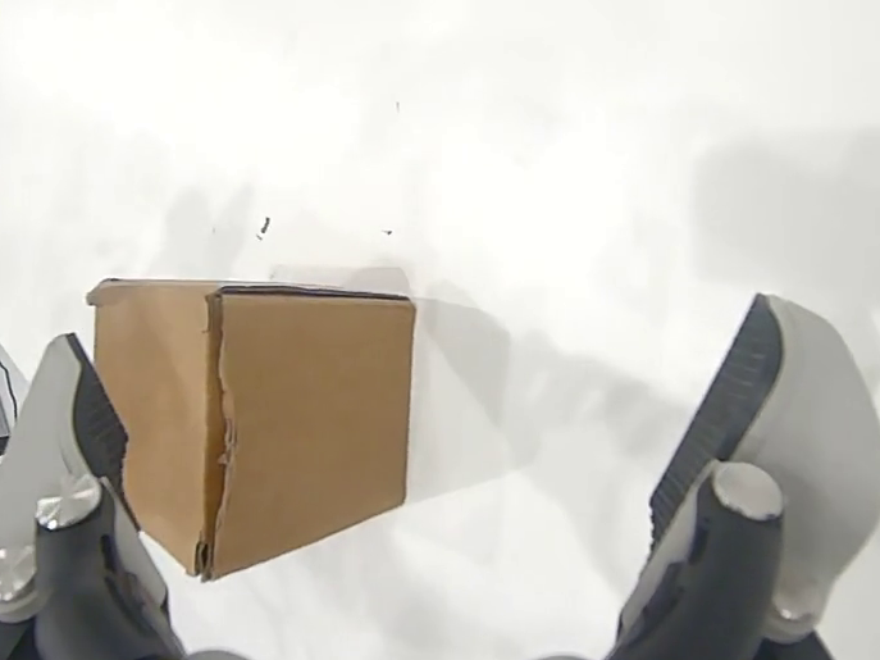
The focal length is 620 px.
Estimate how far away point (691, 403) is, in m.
0.162
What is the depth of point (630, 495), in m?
0.172
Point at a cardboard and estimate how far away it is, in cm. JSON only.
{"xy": [265, 405], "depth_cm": 17.4}
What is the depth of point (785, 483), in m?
0.073
